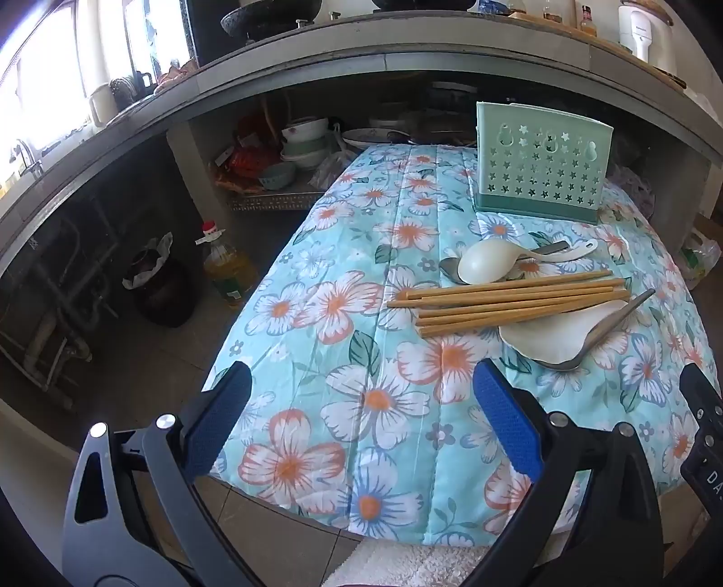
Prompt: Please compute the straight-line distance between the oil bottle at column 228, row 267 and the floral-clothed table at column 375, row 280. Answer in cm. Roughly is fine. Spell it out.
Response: seventy centimetres

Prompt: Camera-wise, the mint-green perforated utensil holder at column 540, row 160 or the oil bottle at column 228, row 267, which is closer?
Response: the mint-green perforated utensil holder

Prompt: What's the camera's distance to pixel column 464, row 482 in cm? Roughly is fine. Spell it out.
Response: twelve centimetres

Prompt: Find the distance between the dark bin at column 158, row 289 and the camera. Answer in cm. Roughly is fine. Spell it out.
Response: seventy-seven centimetres

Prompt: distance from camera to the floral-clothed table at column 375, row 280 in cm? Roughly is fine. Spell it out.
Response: twenty-four centimetres

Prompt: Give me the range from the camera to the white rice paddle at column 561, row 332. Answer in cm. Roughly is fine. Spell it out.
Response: eighteen centimetres

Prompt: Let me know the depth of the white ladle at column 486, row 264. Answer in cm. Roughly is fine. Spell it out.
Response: twenty-three centimetres

